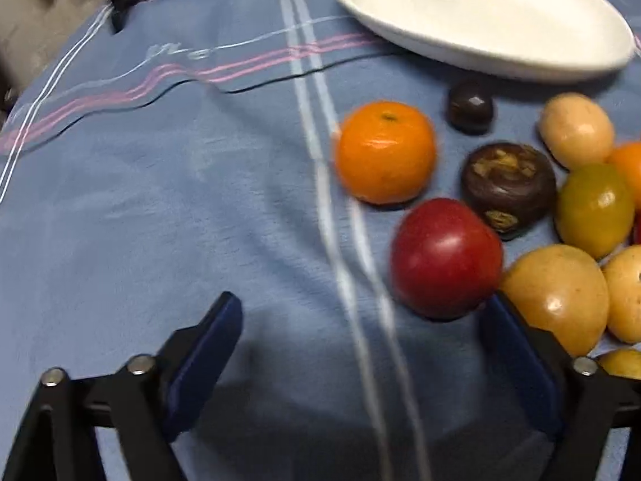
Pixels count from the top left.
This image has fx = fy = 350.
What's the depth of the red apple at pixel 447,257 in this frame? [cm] 10.5 cm
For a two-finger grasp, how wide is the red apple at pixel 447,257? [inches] 1.5 in
